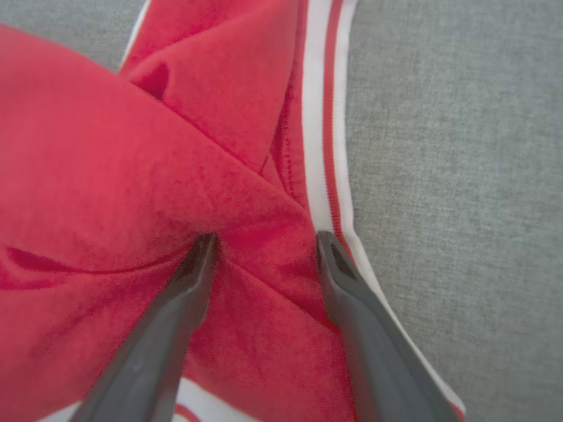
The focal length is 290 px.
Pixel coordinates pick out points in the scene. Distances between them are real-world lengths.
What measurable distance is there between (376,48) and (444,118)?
3.5 centimetres

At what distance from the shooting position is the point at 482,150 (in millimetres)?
94

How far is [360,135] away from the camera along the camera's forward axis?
0.101m

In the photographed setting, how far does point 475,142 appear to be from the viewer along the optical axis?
0.311ft

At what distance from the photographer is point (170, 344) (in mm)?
67

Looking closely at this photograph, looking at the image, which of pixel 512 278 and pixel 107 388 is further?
pixel 512 278

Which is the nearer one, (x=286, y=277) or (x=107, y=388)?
(x=107, y=388)

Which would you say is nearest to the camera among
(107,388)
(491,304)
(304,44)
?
(107,388)

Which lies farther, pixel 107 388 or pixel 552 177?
pixel 552 177

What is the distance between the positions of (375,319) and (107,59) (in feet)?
0.464

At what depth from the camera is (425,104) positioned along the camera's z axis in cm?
9.9

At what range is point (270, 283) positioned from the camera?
0.331 feet

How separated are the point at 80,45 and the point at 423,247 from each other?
0.532 feet

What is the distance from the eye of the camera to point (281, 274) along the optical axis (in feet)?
0.331

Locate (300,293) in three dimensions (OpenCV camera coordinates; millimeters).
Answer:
(7, 29, 99)

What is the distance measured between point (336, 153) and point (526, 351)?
87mm

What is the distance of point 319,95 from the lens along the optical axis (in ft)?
0.343

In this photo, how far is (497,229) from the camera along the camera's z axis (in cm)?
9.0

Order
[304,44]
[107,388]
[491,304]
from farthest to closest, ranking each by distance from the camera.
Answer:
1. [304,44]
2. [491,304]
3. [107,388]

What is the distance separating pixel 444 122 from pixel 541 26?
0.049 m

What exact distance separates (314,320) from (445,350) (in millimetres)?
42

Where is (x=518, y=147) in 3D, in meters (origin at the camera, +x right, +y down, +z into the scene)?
(0.076, -0.020, 0.093)

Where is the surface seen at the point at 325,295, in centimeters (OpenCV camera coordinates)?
(1.4, 2.7, 9.0)
